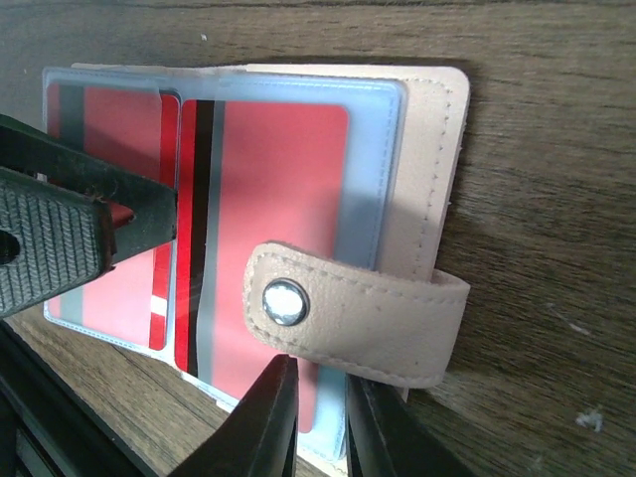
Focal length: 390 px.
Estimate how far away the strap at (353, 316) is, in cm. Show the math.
Physical size ~ 4.4 cm
Endpoints: (243, 297), (456, 335)
Apparent size = sqrt((456 - 243)**2 + (335 - 297)**2) = 216 px
Depth = focal length * physical size / apparent size = 390 * 4.4 / 216 = 7.9 cm
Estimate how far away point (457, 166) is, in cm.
8.2
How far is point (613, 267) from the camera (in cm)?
6.9
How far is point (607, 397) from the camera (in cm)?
7.1
